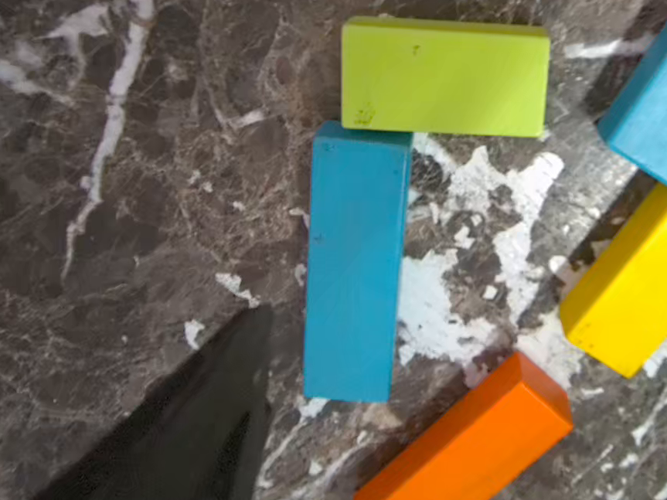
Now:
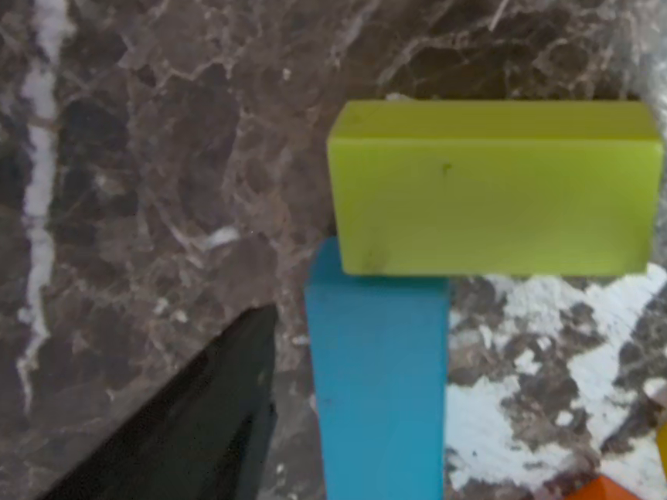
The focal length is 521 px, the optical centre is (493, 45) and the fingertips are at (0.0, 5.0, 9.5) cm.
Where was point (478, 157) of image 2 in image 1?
[437, 41]
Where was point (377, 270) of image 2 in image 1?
[365, 125]
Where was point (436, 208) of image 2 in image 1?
[407, 78]
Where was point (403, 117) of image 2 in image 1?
[390, 21]
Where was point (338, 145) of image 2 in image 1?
[347, 30]
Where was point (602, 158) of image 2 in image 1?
[516, 46]
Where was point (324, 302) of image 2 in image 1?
[326, 152]
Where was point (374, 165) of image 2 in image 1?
[369, 45]
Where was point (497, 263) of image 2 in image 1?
[446, 123]
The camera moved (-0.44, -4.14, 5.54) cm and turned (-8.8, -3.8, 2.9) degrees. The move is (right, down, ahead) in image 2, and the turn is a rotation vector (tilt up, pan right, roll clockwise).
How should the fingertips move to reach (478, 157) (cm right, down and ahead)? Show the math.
Same point in image 1: (437, 41)
Lens distortion: small
Without the rotation = (437, 41) rotated by (8.8, 3.8, -2.9) degrees = (469, -38)
Shift in y = -38 - 157 = -195 px
Pixels from centre = -38 - 45 = -83 px
Depth = (focal length * move down - pixels from centre * move ahead) / shift = (521 * (-4.14) - (-83) * 5.54) / (-195) = (-2156.94 - (-459.82)) / (-195) = -1697.12 / (-195) = 8.7 cm
Right of the camera ~ -0.3 cm
Down from the camera ~ 1.7 cm
From the fingertips = (right, down, depth) - fingertips = (-0.3, 1.7, 8.7) - (0.0, 5.0, 9.5) = (-0.3, -3.3, -0.8) cm
Is that point where the fingertips would close? no
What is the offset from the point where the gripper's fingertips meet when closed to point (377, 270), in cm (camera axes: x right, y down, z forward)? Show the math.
Same point in image 1: (365, 125)
Lens distortion: small
Without the rotation = (365, 125) rotated by (8.8, 3.8, -2.9) degrees = (405, 49)
Shift in y = 49 - 270 = -221 px
Pixels from centre = 49 - 45 = 4 px
Depth = (focal length * move down - pixels from centre * move ahead) / shift = (521 * (-4.14) - 4 * 5.54) / (-221) = (-2156.94 - 22.16) / (-221) = -2179.1 / (-221) = 9.9 cm
Right of the camera ~ -2.2 cm
Down from the camera ~ 4.0 cm
From the fingertips = (right, down, depth) - fingertips = (-2.2, 4.0, 9.9) - (0.0, 5.0, 9.5) = (-2.2, -1.0, 0.4) cm
Is that point where the fingertips would close? maybe
